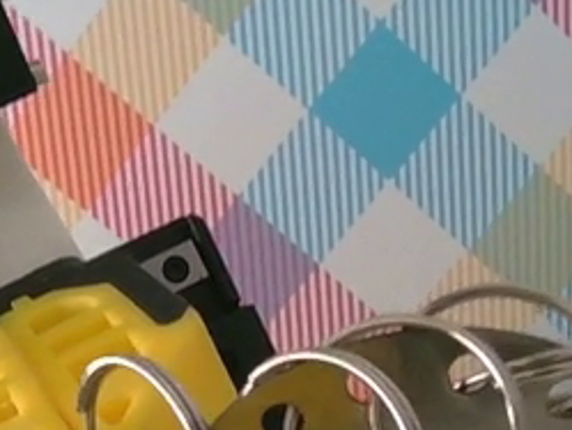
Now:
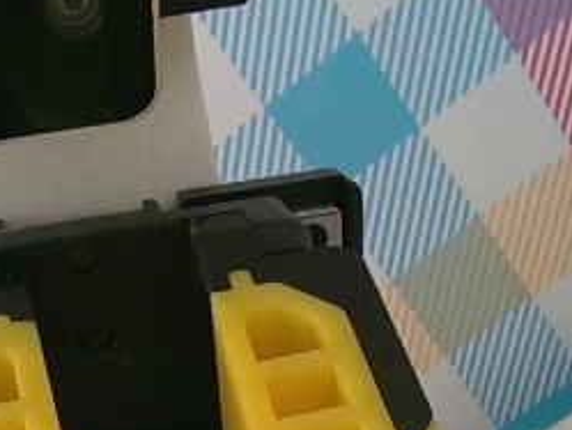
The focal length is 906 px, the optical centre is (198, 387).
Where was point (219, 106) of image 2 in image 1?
[265, 119]
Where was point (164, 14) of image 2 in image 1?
moved
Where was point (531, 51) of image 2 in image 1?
out of view
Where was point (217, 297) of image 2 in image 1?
moved
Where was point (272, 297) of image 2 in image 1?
moved
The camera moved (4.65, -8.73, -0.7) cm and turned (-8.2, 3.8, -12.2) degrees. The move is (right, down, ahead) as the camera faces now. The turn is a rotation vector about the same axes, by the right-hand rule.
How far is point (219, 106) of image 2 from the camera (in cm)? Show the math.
In image 1: (265, 119)
Lens distortion: small
With the camera's turn undone = (265, 119) rotated by (8.2, -3.8, 12.2) degrees = (279, -11)
Shift in y = -11 - 106 = -117 px
Pixels from centre = -11 - 387 = -398 px
Depth = (focal length * move down - pixels from centre * move ahead) / shift = (906 * (-8.73) - (-398) * (-0.7)) / (-117) = (-7909.38 - 278.6) / (-117) = -8187.98 / (-117) = 70.0 cm
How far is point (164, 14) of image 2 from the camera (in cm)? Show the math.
In image 1: it moved, so can't triangulate
Depth by eye ~ 14.4 cm
